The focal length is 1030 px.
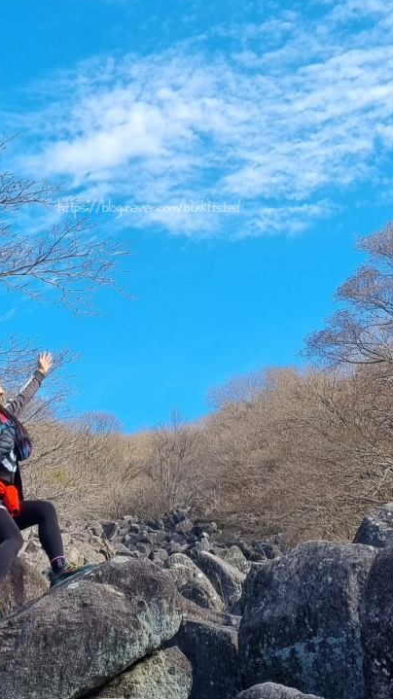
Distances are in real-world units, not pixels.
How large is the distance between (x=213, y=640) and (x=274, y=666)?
535 mm

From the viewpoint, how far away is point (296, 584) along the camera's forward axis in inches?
272

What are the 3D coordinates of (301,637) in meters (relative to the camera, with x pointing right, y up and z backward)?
(0.65, -1.78, -6.78)

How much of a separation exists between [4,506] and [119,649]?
4.96 ft

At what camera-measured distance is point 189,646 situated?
23.9 ft

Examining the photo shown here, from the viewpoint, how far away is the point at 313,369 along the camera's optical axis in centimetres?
3846

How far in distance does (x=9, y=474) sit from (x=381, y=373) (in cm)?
2325

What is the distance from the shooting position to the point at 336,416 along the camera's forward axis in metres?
26.6

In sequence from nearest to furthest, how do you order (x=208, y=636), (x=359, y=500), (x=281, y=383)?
(x=208, y=636) < (x=359, y=500) < (x=281, y=383)

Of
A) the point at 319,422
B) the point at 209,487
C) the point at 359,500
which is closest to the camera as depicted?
the point at 359,500

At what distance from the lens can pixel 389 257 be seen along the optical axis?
32.8 m

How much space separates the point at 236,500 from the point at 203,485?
322 centimetres

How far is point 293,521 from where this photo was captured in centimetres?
2483

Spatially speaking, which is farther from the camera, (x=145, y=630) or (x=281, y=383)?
(x=281, y=383)

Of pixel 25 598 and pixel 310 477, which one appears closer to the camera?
pixel 25 598

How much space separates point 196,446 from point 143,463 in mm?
2417

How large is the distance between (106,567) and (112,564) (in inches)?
3.1

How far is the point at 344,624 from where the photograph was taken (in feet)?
21.9

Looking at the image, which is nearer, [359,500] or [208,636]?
[208,636]

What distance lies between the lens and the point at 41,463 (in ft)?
64.5

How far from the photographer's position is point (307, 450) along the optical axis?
87.6 feet

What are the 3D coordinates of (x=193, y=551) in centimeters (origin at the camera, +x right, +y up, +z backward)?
(-10, -448, -2391)

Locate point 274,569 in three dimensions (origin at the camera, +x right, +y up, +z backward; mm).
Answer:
(517, -1453, -7186)
